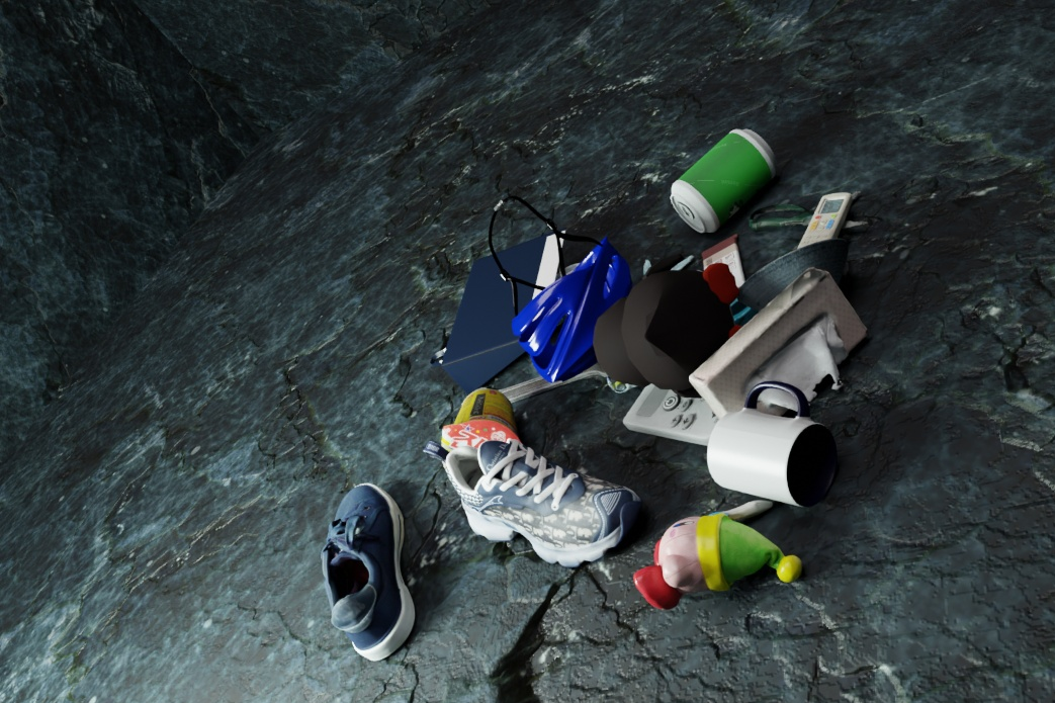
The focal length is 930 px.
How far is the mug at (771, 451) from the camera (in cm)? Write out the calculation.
Endpoints: (706, 445), (836, 445)
Real span ≈ 12.4 cm
Apparent span = 836 − 706 = 130 px
Depth = focal length × real span ÷ apparent span = 930 × 12.4 ÷ 130 = 88.7 cm
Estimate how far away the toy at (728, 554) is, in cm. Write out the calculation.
Endpoints: (639, 593), (799, 559)
Real span ≈ 15.1 cm
Apparent span = √((799 − 639)² + (593 − 559)²) = 164 px
Depth = focal length × real span ÷ apparent span = 930 × 15.1 ÷ 164 = 85.6 cm
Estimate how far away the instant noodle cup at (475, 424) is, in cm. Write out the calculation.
Endpoints: (440, 439), (519, 439)
Real span ≈ 10.1 cm
Apparent span = 519 − 440 = 79 px
Depth = focal length × real span ÷ apparent span = 930 × 10.1 ÷ 79 = 118.9 cm
